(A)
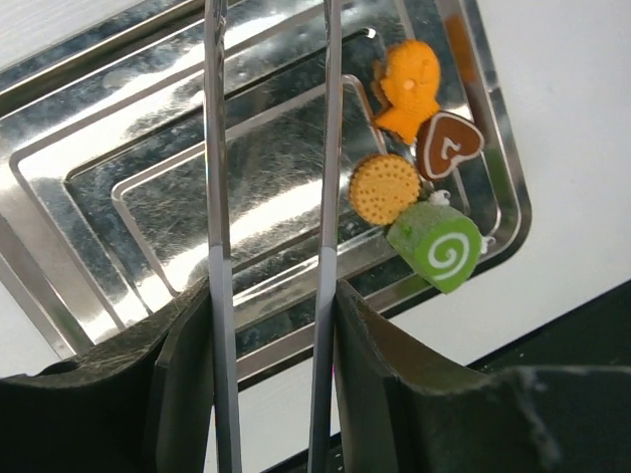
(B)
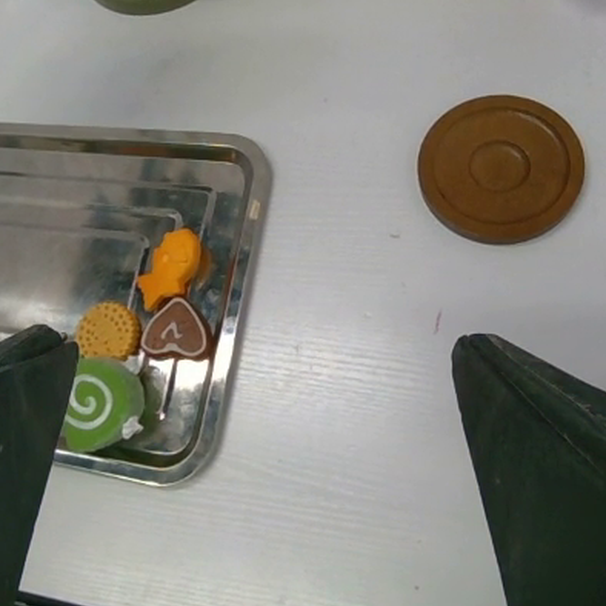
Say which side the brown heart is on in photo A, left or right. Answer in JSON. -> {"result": "right"}
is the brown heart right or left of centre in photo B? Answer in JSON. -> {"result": "left"}
